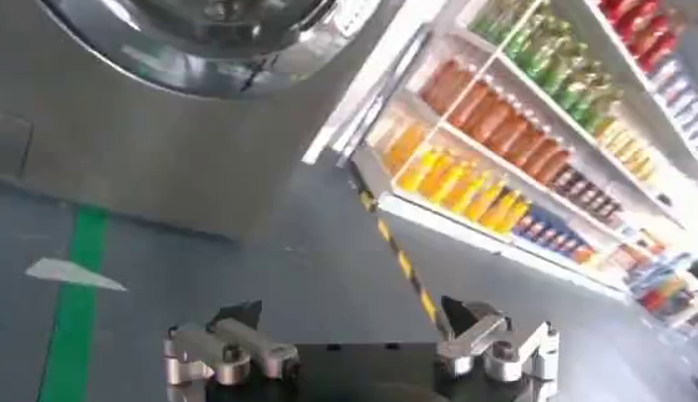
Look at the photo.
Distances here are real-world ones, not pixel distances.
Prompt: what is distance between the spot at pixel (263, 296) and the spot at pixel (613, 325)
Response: 267.9 cm.

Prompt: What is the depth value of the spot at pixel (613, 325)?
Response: 268.8 cm.

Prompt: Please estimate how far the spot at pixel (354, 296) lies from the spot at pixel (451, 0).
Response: 116.4 cm.

